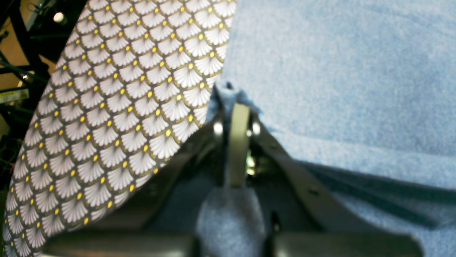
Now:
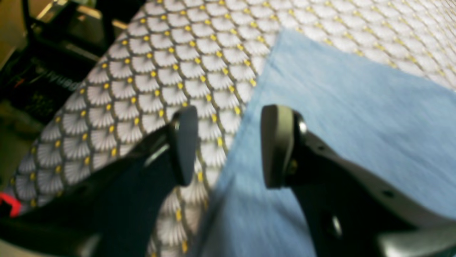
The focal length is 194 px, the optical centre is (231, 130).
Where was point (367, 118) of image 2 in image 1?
hidden
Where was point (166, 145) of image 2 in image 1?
on the gripper
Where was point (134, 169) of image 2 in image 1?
on the gripper
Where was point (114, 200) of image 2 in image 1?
on the gripper
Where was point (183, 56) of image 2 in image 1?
[82, 155]
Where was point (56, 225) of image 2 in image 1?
on the gripper
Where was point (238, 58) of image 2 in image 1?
[138, 141]
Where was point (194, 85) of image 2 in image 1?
[94, 190]
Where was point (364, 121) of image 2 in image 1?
hidden
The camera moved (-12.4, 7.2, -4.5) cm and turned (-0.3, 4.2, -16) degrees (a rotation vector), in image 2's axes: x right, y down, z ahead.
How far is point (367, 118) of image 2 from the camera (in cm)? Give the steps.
Match in image 1: hidden, so can't triangulate
Depth ≈ 21.3 cm
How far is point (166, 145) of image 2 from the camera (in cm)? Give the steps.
Match in image 1: it moves with the camera, so can't triangulate
Depth ≈ 8.7 cm
